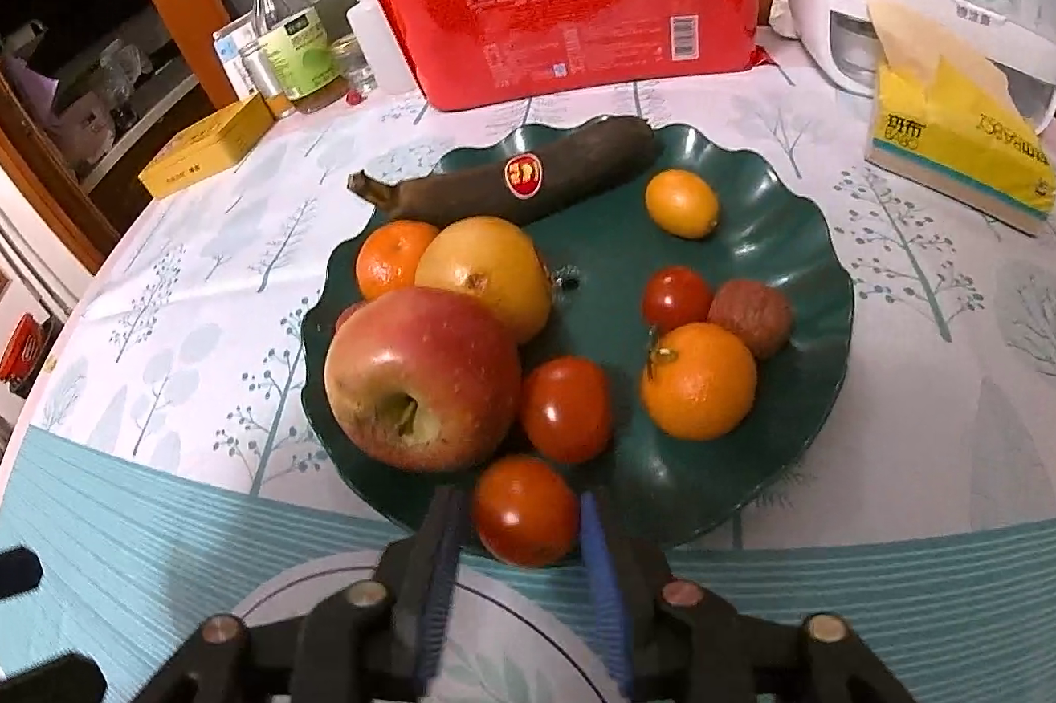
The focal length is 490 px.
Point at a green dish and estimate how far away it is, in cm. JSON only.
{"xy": [672, 488], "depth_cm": 15.2}
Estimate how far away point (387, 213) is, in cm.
22.2
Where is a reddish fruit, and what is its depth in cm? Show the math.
Position in the image: (565, 408)
Endpoints: (565, 356), (565, 463)
Size in the image = 463 - 356 = 107 px
Actual size: about 3.5 cm
Depth = focal length * actual size / size in the image = 490 * 3.5 / 107 = 16.0 cm
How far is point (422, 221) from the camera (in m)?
0.221
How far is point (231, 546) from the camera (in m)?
0.190
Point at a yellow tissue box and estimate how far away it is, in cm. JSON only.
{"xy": [213, 144], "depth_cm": 42.2}
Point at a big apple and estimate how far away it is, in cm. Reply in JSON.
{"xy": [422, 375], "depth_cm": 13.7}
